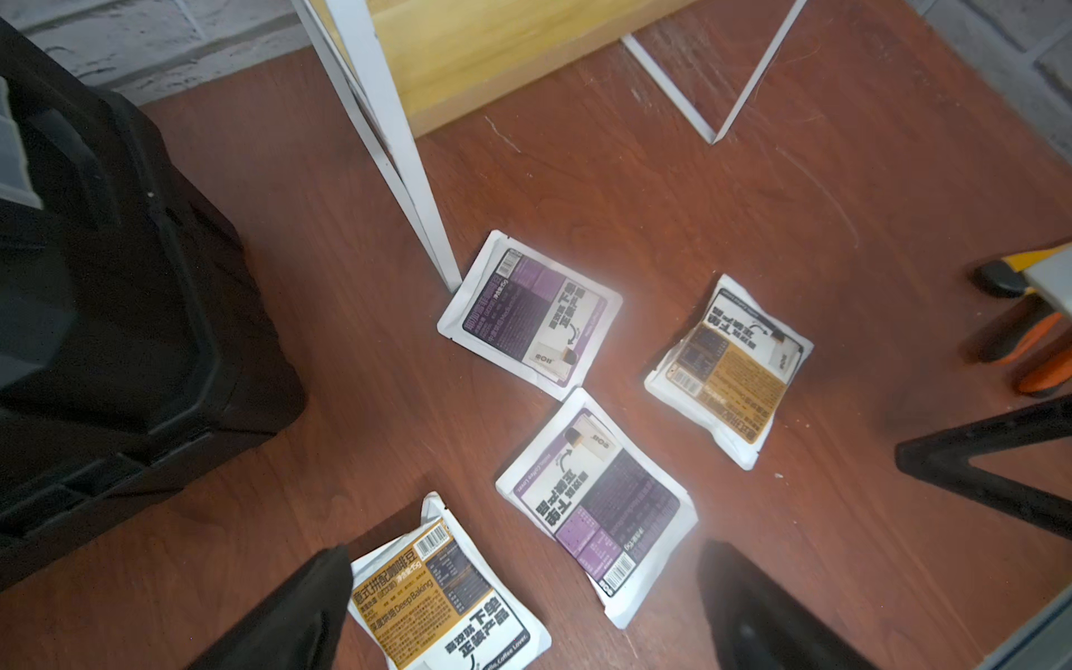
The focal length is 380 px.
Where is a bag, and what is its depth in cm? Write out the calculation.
Pixel: (582, 482)
Endpoints: (563, 545), (649, 458)
Size in pixels = √((649 - 563)² + (545 - 458)²) = 122 px
Real size ≈ 8.4 cm
Depth = focal length × real size / size in pixels = 380 × 8.4 / 122 = 26.2 cm
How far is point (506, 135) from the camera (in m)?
0.358
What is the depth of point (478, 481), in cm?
27.8
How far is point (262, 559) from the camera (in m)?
0.261
